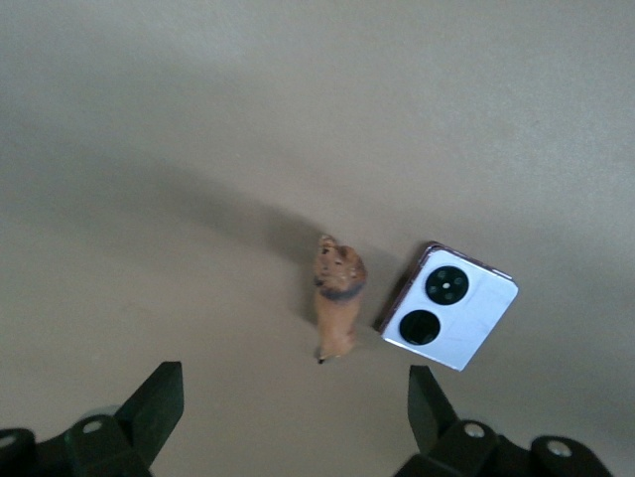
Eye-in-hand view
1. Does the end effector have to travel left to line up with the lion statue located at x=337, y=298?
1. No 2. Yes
1.
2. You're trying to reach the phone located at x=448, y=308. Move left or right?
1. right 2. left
1.
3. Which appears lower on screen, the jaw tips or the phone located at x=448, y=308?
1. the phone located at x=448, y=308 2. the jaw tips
2.
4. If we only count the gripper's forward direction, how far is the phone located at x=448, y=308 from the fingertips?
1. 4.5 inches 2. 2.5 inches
1.
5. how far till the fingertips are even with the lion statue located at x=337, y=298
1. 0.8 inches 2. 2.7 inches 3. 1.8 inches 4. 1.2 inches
2.
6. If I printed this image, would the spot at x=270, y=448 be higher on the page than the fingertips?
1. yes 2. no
2.
